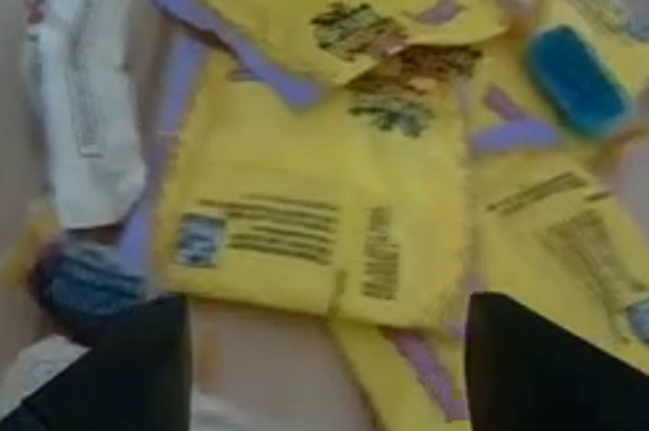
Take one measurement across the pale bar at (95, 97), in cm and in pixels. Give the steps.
Real size ~ 2.5 cm
Edges: (31, 104), (136, 94)
Size in the image = sqrt((136 - 31)**2 + (104 - 94)**2) = 105 px
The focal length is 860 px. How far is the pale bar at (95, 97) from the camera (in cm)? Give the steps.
Distance from the camera = focal length * real size / size in the image = 860 * 2.5 / 105 = 20.5 cm
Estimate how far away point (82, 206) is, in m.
0.18
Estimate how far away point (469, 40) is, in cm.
22.6
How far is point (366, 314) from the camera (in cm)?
17.6
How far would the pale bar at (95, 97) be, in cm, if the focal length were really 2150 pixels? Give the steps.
Distance from the camera = focal length * real size / size in the image = 2150 * 2.5 / 105 = 51.2 cm
